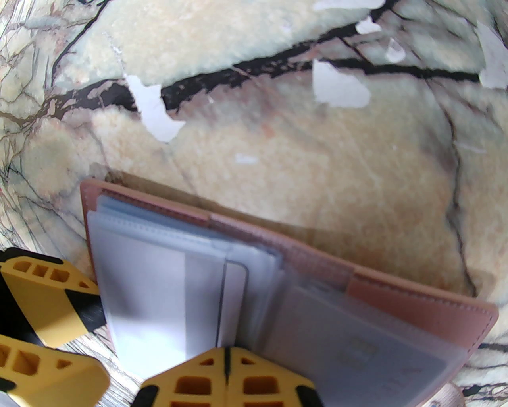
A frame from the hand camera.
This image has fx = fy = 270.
<question>Is the pixel column number of the card holder seen at (421, 314) higher than that of the image's centre column?
1. yes 2. no</question>
<answer>1</answer>
<question>Which direction, left or right, would a camera pan that heads toward the chip seen at (359, 351)?
1. left 2. right</question>
<answer>2</answer>
